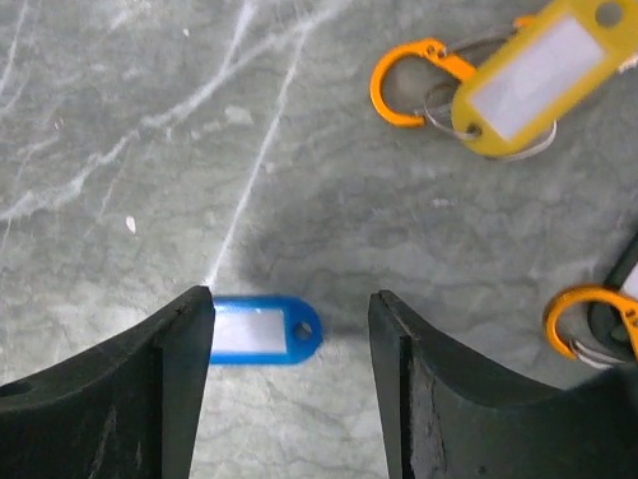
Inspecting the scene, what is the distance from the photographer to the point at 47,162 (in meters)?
0.175

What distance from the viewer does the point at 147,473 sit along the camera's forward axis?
0.088 m

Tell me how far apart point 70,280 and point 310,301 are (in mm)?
92

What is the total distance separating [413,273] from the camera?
14.9 cm

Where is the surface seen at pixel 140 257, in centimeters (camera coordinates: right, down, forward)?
(-6.2, 0.6, 17.2)

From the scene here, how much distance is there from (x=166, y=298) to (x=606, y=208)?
0.138m

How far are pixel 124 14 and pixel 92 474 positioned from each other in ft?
0.460

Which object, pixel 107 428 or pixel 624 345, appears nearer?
pixel 107 428

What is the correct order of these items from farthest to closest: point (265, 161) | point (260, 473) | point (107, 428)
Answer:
point (260, 473), point (265, 161), point (107, 428)

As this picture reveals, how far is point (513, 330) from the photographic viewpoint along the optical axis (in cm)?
14.5

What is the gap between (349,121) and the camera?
0.476 feet

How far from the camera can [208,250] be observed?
165 millimetres

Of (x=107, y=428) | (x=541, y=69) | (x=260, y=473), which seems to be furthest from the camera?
(x=260, y=473)

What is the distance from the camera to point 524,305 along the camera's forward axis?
0.469 feet

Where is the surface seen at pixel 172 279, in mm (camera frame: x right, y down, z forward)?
(-50, 14, 171)

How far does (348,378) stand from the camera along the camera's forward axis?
16.1cm

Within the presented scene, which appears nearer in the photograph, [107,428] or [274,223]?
[107,428]

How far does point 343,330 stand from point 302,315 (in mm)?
14

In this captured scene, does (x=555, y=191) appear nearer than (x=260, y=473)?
Yes

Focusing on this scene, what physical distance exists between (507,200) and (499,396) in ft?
0.276

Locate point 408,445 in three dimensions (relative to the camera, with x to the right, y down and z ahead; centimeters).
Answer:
(1.6, 3.8, 9.2)

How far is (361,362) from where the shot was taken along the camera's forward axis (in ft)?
0.522

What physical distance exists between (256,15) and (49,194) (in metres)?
0.098
